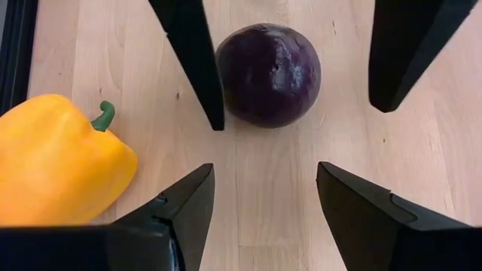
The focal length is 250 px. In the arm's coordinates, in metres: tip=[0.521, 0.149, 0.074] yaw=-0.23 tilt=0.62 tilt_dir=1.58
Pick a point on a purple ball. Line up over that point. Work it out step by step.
Purple ball: at (269, 72)
Where the gripper would land: (269, 183)
Offset right in the image ≈ 0.004 m
Offset up in the image ≈ 0.057 m
Image right, in the arm's axes = (cos(yaw), sin(yaw)) = (cos(-0.23), sin(-0.23)) = (0.974, -0.228)
Image up, in the arm's axes = (-sin(yaw), cos(yaw)) = (0.228, 0.974)
Move = offset right × image right + offset up × image up = 0.004 × (0.974, -0.228) + 0.057 × (0.228, 0.974) = (0.017, 0.055) m
New position = tip + move = (0.521, 0.149) + (0.017, 0.055) = (0.538, 0.204) m
Length of the move = √(0.017² + 0.055²) = 0.058 m
Lined up before moving (within 0.02 m)? 0.058 ≥ 0.02, so no
